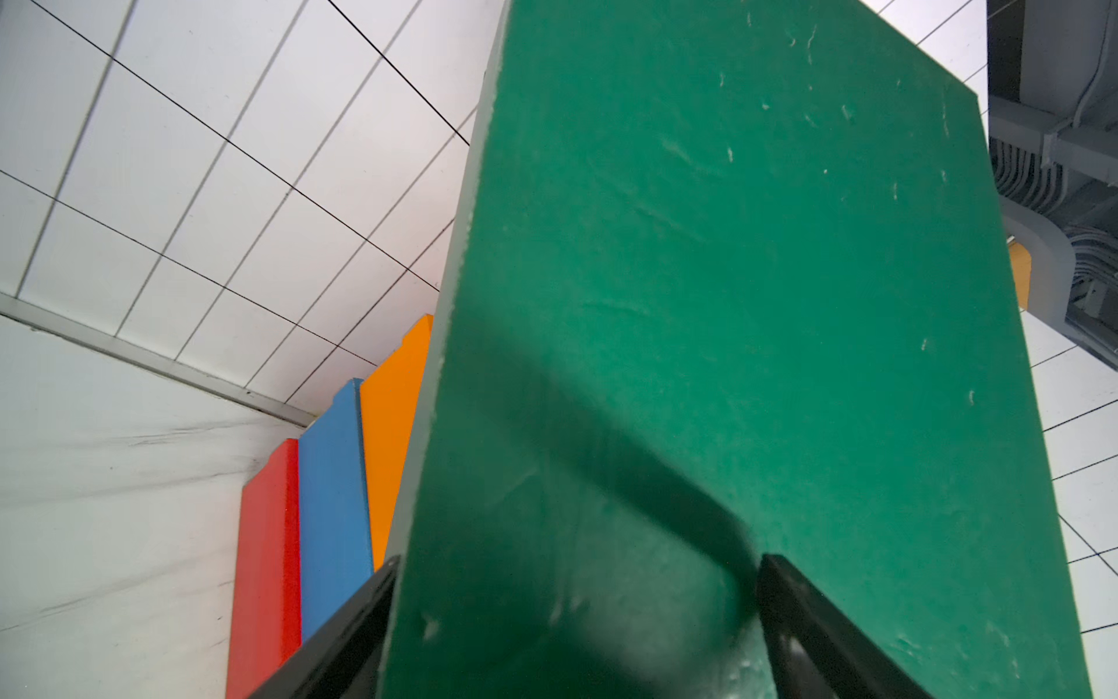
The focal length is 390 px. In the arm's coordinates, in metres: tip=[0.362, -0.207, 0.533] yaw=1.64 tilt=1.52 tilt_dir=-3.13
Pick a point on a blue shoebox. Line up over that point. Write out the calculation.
Blue shoebox: at (332, 497)
Spot straight below the gripper: (572, 571)
Gap right in the picture ≈ 0.024 m, after correcting for the viewing angle (in raw pixels, the point is left of the landing spot)
Gap up in the picture ≈ 0.208 m
Picture right, in the arm's axes = (cos(yaw), sin(yaw)) = (cos(1.64), sin(1.64)) = (-0.069, 0.998)
Picture up, in the arm's axes = (-sin(yaw), cos(yaw)) = (-0.998, -0.069)
Move = gap right × picture right + gap up × picture up = 0.024 × (-0.069, 0.998) + 0.208 × (-0.998, -0.069) = (-0.209, 0.010) m
New position = tip + move = (0.362, -0.207) + (-0.209, 0.010) = (0.153, -0.197) m
Length of the move = √((-0.209)² + 0.010²) = 0.209 m
Lined up before moving (within 0.02 m)? 0.209 ≥ 0.02, so no
